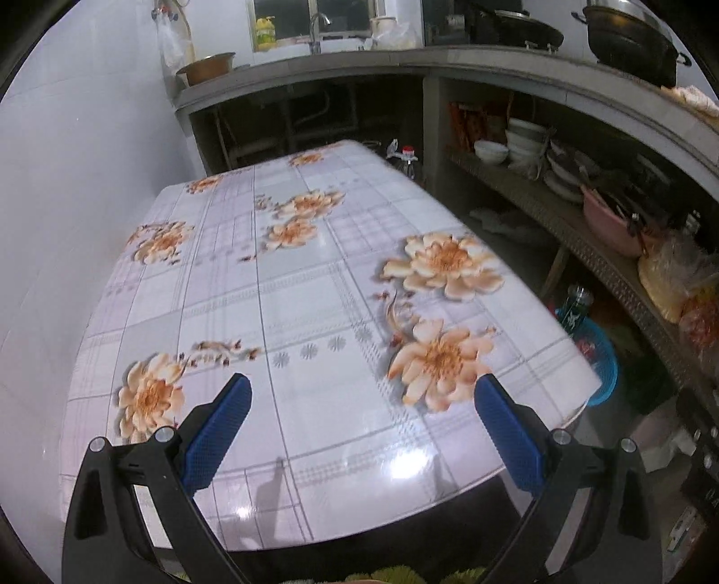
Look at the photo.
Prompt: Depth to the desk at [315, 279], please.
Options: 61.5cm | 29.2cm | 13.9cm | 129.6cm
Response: 29.2cm

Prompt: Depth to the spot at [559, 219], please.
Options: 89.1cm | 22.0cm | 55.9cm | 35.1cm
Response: 55.9cm

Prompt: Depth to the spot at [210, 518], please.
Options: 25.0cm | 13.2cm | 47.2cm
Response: 13.2cm

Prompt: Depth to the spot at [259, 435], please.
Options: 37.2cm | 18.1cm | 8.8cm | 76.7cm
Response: 18.1cm

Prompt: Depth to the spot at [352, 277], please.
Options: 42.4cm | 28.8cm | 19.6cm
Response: 28.8cm

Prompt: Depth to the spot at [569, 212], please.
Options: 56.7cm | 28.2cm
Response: 56.7cm

